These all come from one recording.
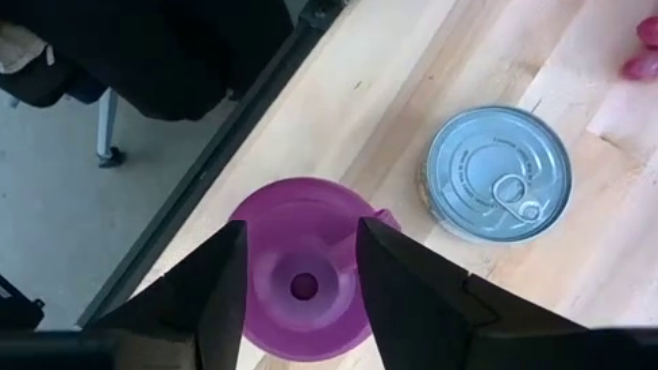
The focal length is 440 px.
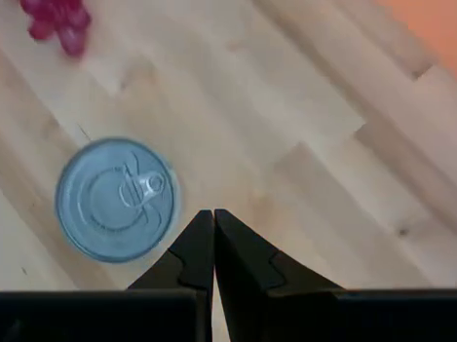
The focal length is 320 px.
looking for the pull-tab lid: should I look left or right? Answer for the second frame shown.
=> Left
